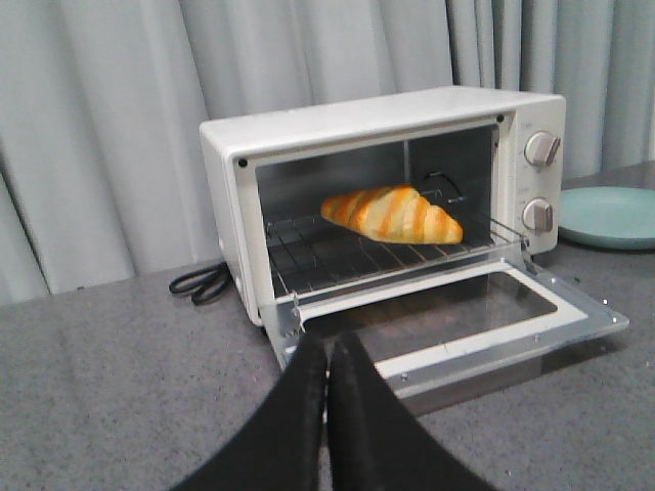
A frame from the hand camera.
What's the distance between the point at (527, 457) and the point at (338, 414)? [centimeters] 32.1 centimeters
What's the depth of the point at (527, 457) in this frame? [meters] 0.348 meters
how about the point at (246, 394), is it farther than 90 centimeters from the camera nope
